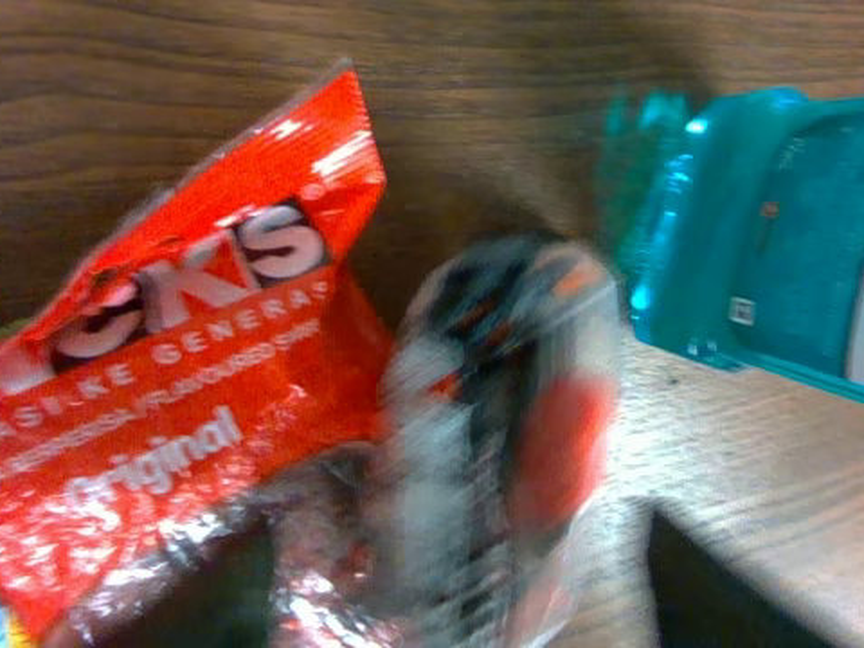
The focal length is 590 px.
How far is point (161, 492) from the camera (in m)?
0.109
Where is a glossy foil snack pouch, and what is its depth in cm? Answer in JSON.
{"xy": [92, 434], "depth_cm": 10.3}
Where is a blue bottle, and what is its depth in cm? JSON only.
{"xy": [825, 222], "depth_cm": 12.7}
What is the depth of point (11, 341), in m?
0.101
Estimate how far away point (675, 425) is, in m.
0.206
